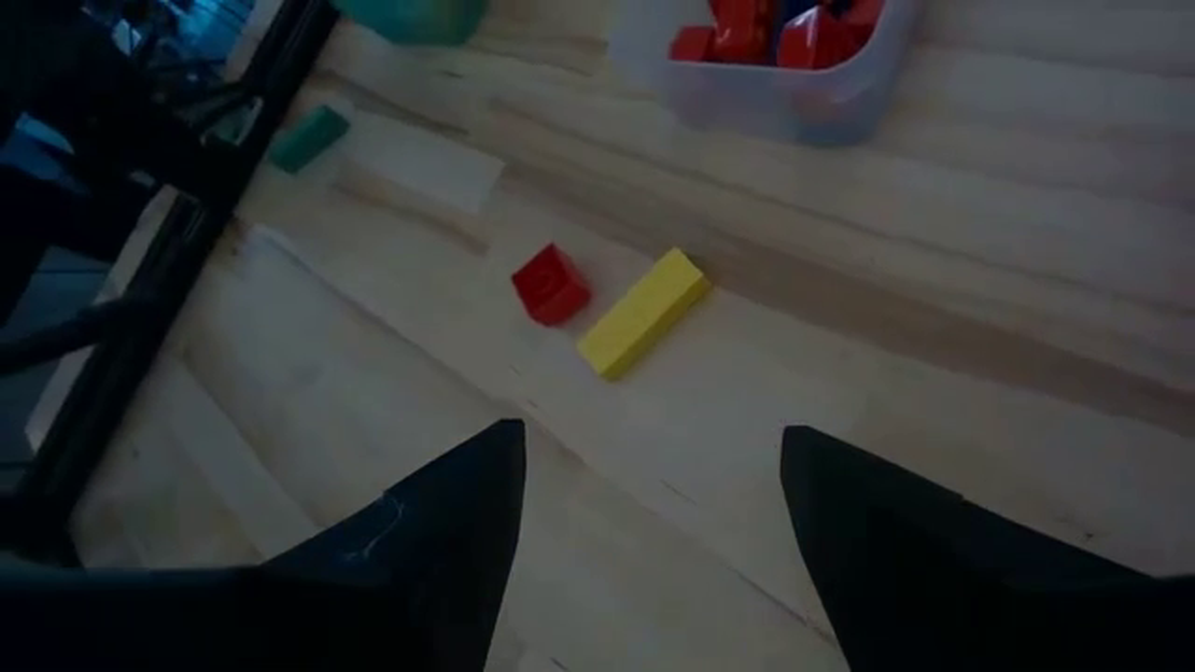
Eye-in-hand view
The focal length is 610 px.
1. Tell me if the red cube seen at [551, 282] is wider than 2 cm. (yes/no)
yes
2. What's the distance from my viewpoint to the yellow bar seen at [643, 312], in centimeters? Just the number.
30.5
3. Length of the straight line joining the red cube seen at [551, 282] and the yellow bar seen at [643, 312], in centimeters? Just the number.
5.7
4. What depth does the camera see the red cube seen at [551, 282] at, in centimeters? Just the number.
33.0
